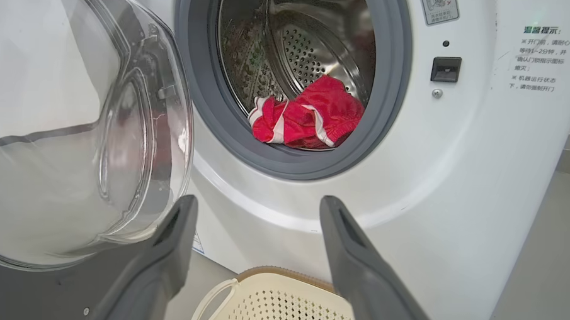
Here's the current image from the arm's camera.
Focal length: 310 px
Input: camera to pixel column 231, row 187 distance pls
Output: Its depth is about 54.2 cm.
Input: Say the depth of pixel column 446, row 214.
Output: Around 33.9 cm.
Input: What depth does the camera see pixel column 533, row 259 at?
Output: It's about 67.7 cm away.
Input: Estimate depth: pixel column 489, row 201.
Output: 31.0 cm from the camera.
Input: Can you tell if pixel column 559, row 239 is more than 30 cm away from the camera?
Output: yes
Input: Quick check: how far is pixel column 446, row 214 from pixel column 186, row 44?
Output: Close to 40.0 cm.
